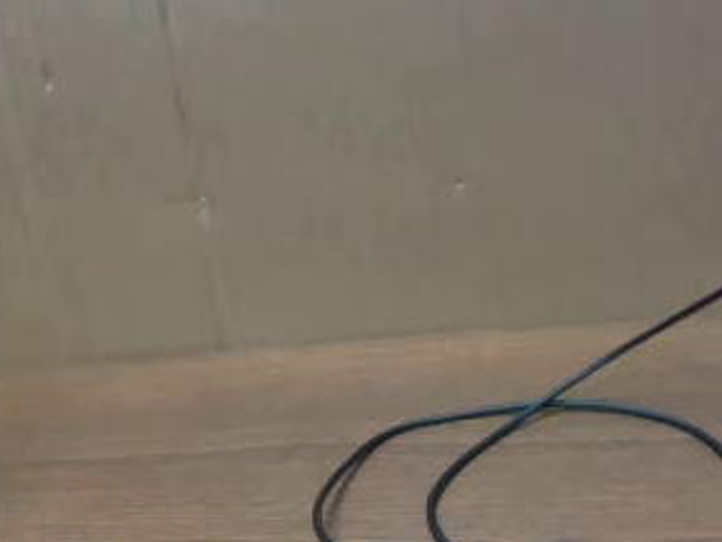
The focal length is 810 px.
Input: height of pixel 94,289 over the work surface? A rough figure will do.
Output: 63 mm
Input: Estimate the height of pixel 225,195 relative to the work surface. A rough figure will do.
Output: 125 mm
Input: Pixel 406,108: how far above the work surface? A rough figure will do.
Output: 169 mm
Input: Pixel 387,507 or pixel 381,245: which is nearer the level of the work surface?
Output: pixel 387,507
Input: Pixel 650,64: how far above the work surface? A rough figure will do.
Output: 175 mm
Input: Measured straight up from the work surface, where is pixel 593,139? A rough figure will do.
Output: 132 mm
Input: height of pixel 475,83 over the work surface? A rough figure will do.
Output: 179 mm
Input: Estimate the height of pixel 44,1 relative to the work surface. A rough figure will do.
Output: 278 mm
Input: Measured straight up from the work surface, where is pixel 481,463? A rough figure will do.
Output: 0 mm
